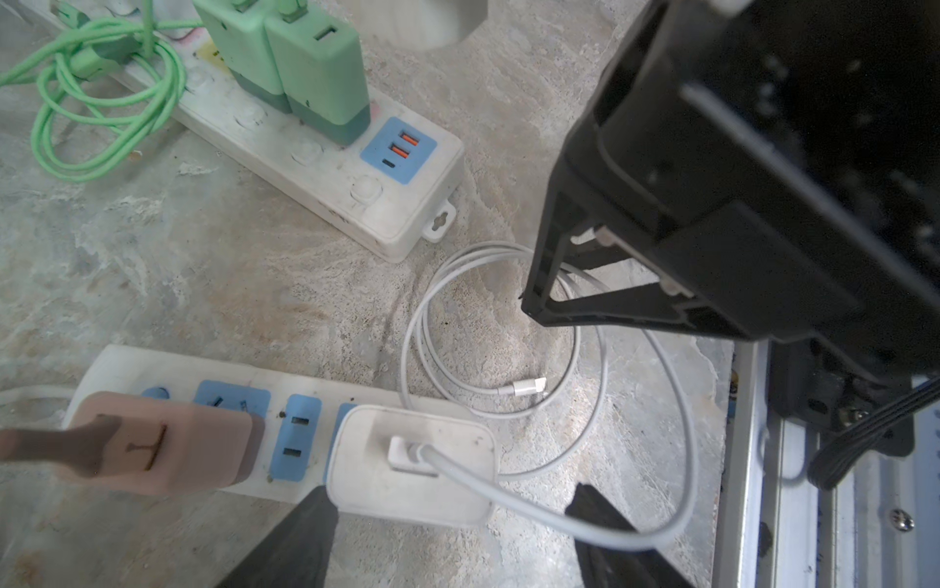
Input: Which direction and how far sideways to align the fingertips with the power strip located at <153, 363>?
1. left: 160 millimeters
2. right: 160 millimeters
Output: 1. left: 160 millimeters
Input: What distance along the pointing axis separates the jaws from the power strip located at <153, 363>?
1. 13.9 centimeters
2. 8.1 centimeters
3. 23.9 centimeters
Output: 2. 8.1 centimeters
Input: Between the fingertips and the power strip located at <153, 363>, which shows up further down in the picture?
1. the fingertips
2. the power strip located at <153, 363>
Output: 1. the fingertips
